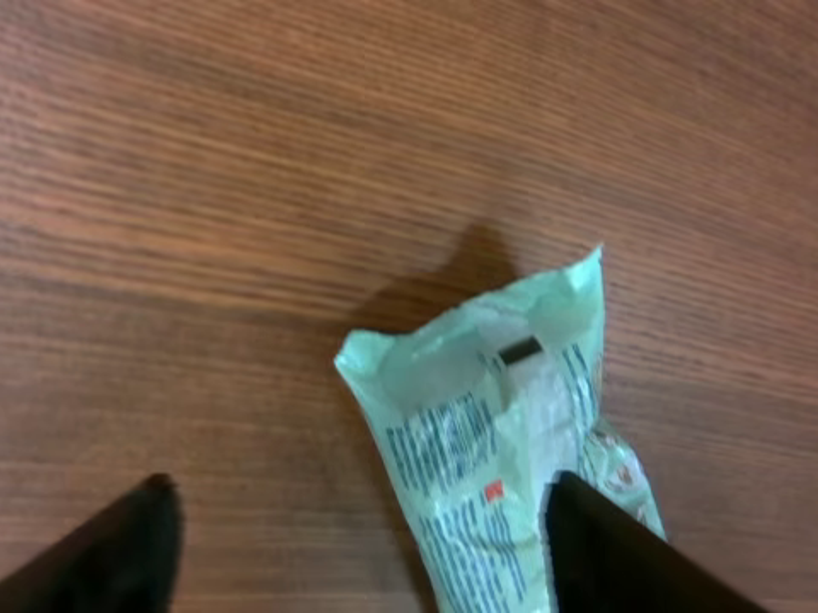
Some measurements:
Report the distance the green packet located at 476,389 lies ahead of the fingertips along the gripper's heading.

0.03 m

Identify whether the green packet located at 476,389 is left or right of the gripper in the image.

right

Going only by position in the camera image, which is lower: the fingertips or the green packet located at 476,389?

the fingertips

